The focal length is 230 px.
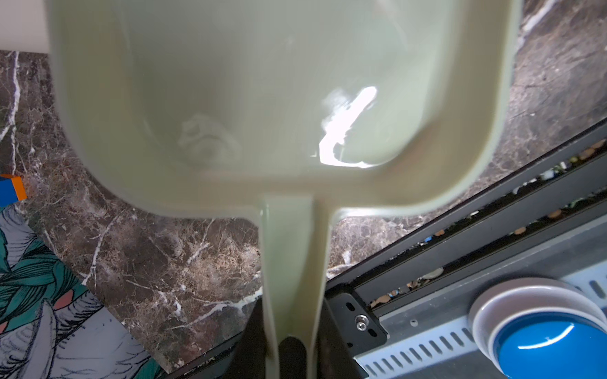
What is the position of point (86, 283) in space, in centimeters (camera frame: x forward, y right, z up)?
(35.2, -34.1, -13.8)

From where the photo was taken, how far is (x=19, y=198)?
309mm

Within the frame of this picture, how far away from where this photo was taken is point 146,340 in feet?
1.20

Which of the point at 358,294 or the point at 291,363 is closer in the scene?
the point at 291,363

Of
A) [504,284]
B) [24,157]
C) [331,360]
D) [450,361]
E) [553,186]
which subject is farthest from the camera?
[24,157]

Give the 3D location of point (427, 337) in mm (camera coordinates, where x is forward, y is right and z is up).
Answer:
(246, 122, -137)

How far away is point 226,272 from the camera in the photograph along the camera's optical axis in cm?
28.0

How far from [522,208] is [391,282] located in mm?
120

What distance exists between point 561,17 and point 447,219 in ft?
0.47

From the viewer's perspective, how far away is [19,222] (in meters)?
0.38

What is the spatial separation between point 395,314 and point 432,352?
52 millimetres

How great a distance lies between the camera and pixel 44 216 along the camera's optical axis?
1.057 feet

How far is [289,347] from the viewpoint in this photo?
0.07 meters

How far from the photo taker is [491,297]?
0.21 m

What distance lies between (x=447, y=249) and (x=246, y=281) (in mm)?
212

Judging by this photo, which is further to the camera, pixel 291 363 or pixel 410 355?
pixel 410 355

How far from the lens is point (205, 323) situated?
0.32 meters

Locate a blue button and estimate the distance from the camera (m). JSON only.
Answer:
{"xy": [556, 350], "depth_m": 0.183}
